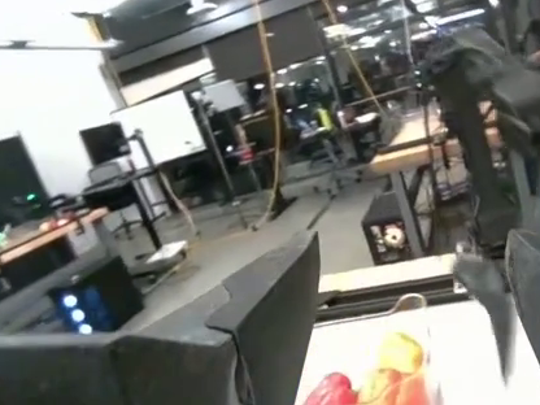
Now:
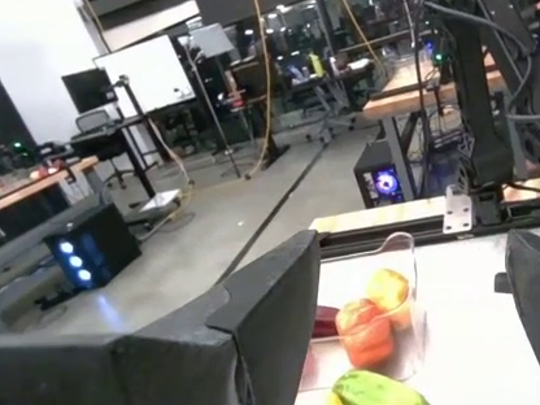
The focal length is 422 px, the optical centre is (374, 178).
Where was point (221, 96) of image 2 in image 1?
[230, 148]
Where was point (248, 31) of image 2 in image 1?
[258, 86]
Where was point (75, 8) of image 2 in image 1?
[97, 66]
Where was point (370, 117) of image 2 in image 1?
[378, 170]
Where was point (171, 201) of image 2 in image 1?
[178, 253]
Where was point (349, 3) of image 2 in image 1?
[357, 59]
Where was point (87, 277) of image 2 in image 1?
[88, 331]
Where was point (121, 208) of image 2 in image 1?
[127, 260]
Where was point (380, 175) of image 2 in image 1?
[388, 229]
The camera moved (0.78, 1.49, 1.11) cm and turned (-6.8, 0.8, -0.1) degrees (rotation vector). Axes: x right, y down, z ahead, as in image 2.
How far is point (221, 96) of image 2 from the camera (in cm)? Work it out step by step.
Same point in image 1: (230, 148)
Lens distortion: small
Corrected for the turn = (230, 148) rotated by (6.8, -0.8, 0.1) degrees = (221, 96)
Shift in x = 221 − 221 = 0 px, too small to triangulate
Depth by eye ≈ 478.4 cm
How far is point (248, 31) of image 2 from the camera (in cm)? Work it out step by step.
Same point in image 1: (258, 86)
Lens distortion: small
Corrected for the turn = (258, 86) rotated by (6.8, -0.8, 0.1) degrees = (248, 31)
Shift in x = 248 − 248 = 0 px, too small to triangulate
Depth by eye ≈ 470.7 cm
